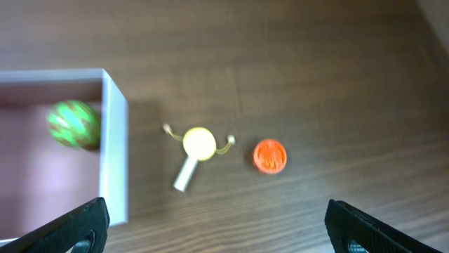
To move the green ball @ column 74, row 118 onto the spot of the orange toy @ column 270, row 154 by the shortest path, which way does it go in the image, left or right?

right

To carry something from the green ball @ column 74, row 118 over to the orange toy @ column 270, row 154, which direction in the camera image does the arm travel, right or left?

right

